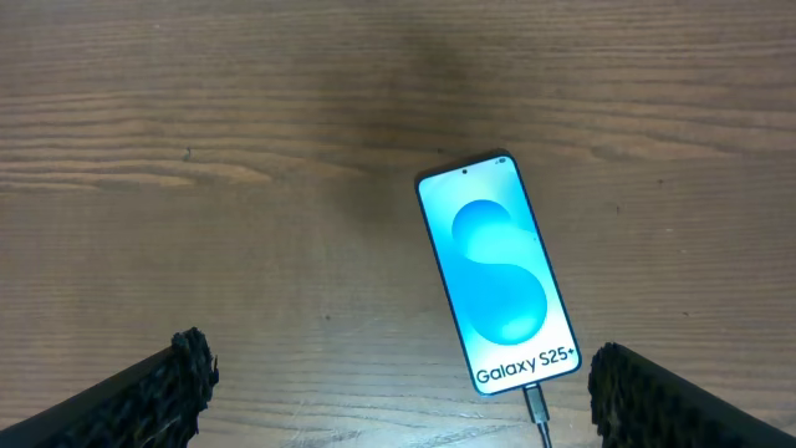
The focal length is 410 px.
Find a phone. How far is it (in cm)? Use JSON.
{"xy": [520, 349], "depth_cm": 27.3}
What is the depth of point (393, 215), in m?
0.301
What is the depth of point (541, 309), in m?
0.275
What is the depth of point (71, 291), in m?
0.302
